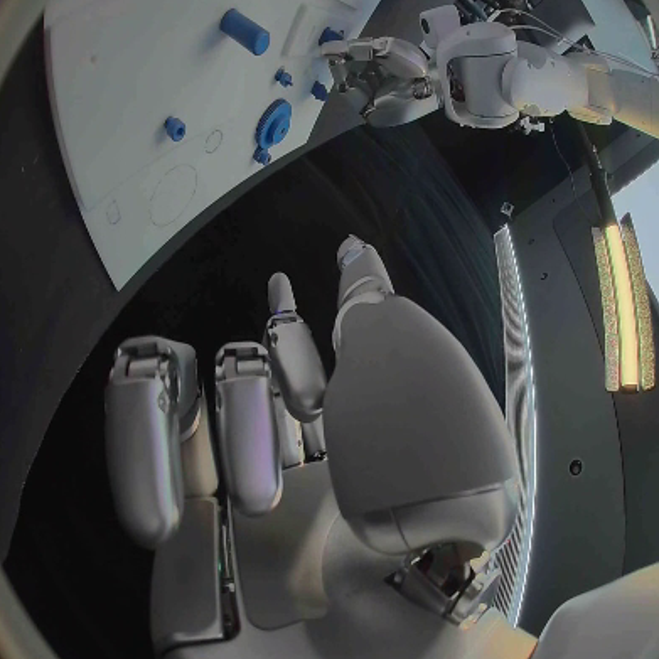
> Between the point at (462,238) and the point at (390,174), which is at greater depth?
the point at (462,238)
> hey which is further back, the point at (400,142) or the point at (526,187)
the point at (526,187)
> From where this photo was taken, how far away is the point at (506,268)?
1.76 metres
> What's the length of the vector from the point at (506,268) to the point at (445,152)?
1.16 metres
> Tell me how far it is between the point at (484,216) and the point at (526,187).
0.56 metres
